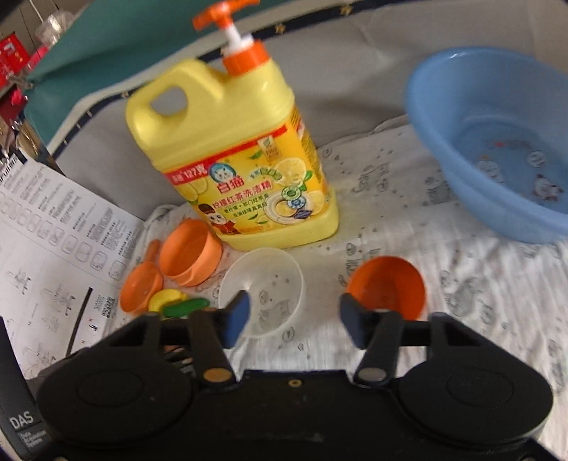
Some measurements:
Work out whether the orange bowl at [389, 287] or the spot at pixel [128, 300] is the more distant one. spot at pixel [128, 300]
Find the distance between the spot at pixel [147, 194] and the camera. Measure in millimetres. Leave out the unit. 497
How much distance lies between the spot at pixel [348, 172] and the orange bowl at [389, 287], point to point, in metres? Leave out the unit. 0.155
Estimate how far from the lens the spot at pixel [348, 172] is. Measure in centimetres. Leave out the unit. 31.2
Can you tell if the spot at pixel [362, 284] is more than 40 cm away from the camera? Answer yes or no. No.
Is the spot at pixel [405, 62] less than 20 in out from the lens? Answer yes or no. Yes.
